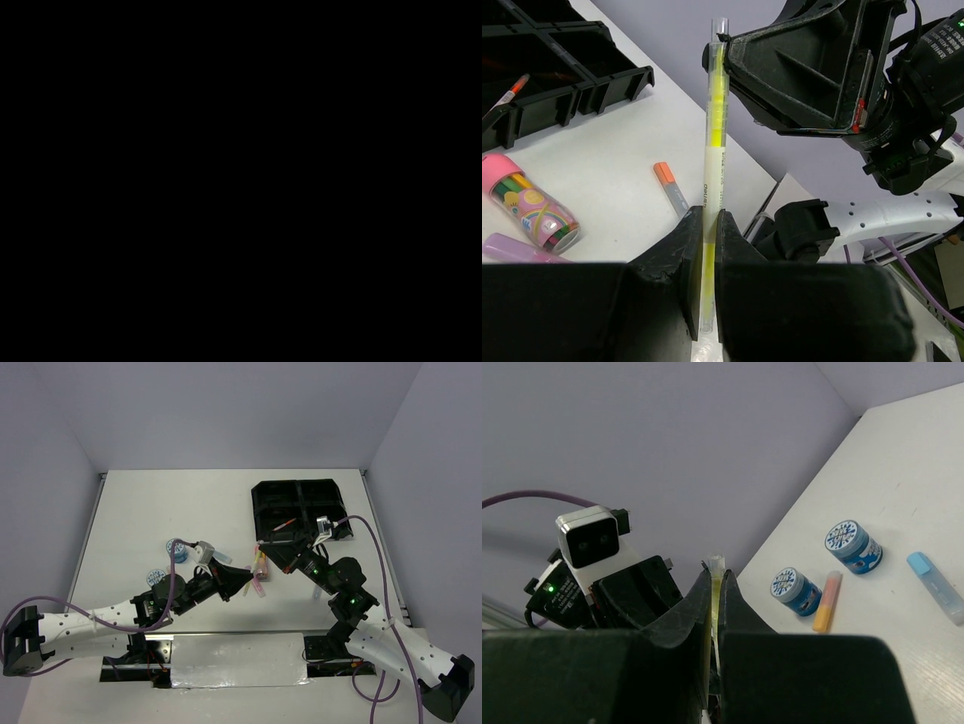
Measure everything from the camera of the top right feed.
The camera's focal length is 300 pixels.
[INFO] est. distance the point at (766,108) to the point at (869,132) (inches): 4.7
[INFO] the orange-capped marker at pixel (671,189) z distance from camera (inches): 19.1
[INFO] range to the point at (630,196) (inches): 17.5
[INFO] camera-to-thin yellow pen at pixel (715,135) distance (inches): 5.4
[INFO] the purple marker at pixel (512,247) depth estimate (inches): 11.9
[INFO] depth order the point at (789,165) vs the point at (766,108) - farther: point at (789,165)
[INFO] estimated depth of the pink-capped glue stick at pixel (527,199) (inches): 12.4
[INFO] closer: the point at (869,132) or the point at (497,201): point at (869,132)
